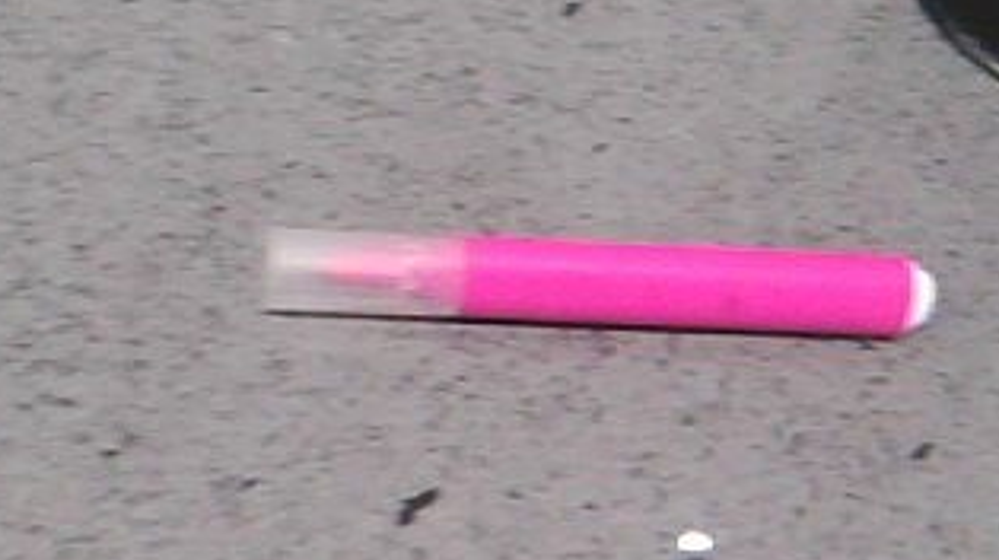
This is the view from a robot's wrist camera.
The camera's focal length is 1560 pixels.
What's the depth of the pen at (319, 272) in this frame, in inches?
11.0

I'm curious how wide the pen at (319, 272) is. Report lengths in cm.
1.5

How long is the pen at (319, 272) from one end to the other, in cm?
12.9

